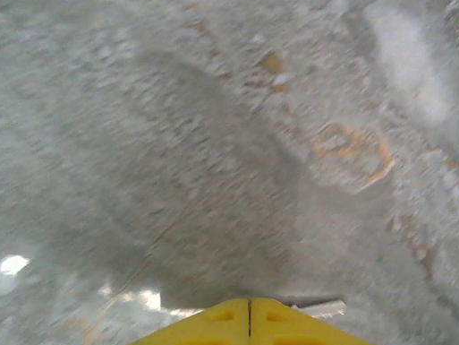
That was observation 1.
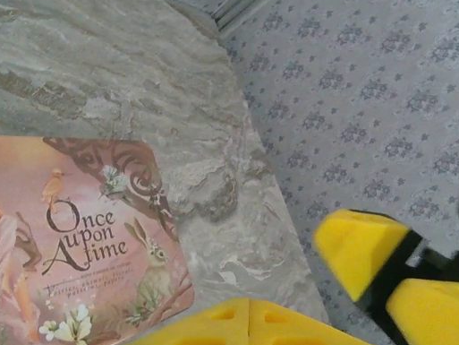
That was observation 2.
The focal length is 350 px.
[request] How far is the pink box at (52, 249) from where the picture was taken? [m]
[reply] 0.270 metres
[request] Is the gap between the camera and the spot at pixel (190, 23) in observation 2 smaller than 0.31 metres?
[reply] No
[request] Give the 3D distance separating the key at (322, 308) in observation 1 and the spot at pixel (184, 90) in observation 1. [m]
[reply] 0.072 metres
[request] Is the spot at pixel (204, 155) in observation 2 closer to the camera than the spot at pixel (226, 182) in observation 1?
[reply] No
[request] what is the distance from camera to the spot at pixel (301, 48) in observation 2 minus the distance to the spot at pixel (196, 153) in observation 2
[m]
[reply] 0.159 metres
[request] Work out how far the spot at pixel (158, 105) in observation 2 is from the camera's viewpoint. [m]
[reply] 0.543 metres
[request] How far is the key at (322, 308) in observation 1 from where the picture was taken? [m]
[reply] 0.099 metres
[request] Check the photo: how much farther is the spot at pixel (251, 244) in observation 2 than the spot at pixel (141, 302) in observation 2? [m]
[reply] 0.274 metres
